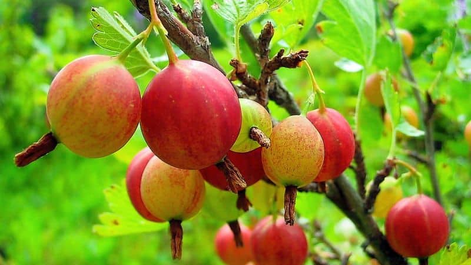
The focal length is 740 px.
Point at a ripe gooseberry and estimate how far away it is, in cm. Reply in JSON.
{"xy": [89, 109], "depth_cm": 13.9}
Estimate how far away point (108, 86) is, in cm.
14.0
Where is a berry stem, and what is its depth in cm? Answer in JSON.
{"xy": [316, 88], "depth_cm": 16.8}
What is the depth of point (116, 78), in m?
0.141
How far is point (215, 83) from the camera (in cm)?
14.3
